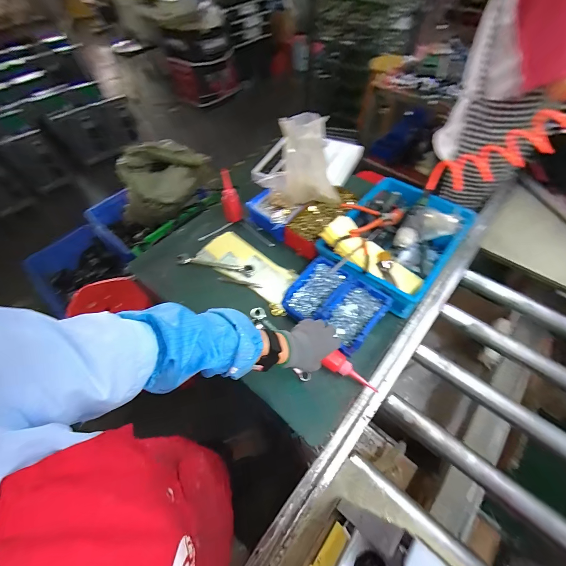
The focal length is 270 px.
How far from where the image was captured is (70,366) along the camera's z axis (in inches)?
8.57

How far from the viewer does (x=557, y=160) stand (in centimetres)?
85.0

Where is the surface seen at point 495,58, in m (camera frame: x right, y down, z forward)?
(0.574, -0.606, 0.741)

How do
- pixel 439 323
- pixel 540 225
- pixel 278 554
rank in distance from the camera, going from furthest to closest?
pixel 439 323 → pixel 540 225 → pixel 278 554

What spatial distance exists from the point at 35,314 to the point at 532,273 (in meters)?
1.063

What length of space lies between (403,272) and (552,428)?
0.426 m

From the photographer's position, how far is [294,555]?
17.61 inches

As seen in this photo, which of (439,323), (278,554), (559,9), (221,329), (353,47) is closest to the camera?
(221,329)

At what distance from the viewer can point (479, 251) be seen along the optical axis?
0.814m

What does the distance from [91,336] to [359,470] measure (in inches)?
19.69

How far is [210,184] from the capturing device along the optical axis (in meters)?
1.404

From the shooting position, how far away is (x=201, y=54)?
2.229 m

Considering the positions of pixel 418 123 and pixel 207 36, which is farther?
pixel 207 36

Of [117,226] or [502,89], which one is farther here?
[117,226]

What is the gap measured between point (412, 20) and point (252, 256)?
245.6 cm

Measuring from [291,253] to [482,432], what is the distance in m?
0.681

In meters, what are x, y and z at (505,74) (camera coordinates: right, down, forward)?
(0.591, -0.551, 0.726)

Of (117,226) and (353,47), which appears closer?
(117,226)

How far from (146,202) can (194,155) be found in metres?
0.332

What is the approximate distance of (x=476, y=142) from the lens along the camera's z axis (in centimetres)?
86.0

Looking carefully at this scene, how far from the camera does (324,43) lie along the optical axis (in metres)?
1.970

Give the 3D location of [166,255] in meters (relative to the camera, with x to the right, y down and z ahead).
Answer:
(-0.330, -0.078, 0.781)

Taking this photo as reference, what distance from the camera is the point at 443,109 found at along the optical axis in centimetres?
136.4
